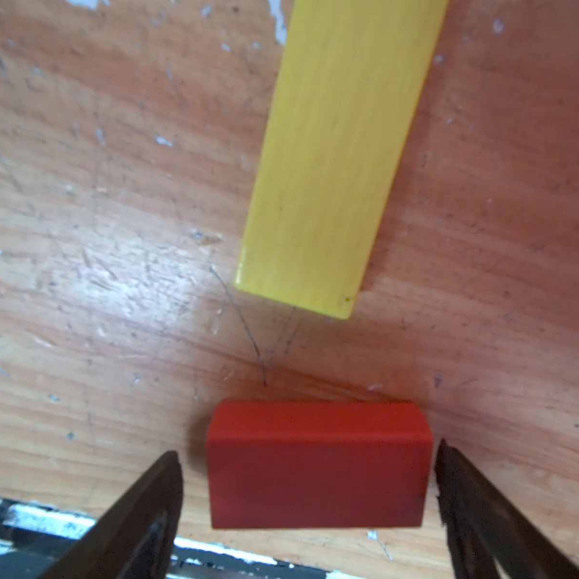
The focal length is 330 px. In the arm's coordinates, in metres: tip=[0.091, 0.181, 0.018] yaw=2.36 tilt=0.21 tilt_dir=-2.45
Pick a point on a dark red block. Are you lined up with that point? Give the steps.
Dark red block: pixel (317, 466)
Where the gripper would land: (312, 468)
Gap right in the picture ≈ 0.001 m
Gap up in the picture ≈ 0.008 m
Picture right, in the arm's axes = (cos(yaw), sin(yaw)) = (cos(2.36), sin(2.36)) = (-0.710, 0.704)
Picture up, in the arm's axes = (-sin(yaw), cos(yaw)) = (-0.704, -0.710)
Move = gap right · picture right + gap up · picture up = 0.001 · (-0.710, 0.704) + 0.008 · (-0.704, -0.710) = (-0.006, -0.005) m
Goal = tip + move = (0.091, 0.181) + (-0.006, -0.005) = (0.085, 0.176) m
Distance to move = √((-0.006)² + (-0.005)²) = 0.008 m
Lined up (within 0.02 m)? 0.008 < 0.02, so yes
